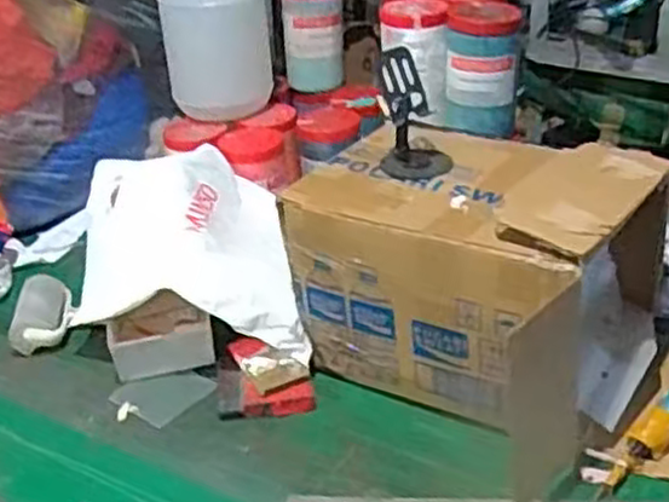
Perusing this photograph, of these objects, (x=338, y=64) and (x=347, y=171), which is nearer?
(x=347, y=171)

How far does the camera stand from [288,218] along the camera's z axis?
3.153 ft

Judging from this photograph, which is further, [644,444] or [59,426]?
[59,426]

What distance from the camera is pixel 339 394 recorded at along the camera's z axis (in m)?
0.998

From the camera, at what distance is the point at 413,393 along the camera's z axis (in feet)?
3.135

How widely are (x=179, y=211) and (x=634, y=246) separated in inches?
21.54

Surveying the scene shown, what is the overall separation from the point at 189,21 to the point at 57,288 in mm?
440

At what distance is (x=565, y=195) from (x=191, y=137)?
2.186 feet

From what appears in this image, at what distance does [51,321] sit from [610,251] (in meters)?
0.702

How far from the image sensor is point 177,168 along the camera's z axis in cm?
115.2

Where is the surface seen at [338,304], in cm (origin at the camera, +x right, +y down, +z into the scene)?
(0.4, 6.0, 97.3)

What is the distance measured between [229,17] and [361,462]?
71.3cm

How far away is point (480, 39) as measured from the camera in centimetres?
112.9

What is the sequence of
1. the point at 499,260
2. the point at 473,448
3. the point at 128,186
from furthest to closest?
the point at 128,186 > the point at 473,448 > the point at 499,260

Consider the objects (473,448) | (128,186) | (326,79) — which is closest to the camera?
(473,448)

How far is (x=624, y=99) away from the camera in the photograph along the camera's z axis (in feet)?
6.387

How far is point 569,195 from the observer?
84.8 centimetres

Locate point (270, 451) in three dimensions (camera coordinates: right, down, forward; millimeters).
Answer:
(-69, 215, 929)

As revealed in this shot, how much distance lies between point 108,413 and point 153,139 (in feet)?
2.059

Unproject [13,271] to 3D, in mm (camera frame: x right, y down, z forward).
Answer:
(-482, 31, 1310)

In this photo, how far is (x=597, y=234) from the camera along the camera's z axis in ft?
2.620

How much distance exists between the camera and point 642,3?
1.959m

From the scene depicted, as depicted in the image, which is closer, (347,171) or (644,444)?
(644,444)
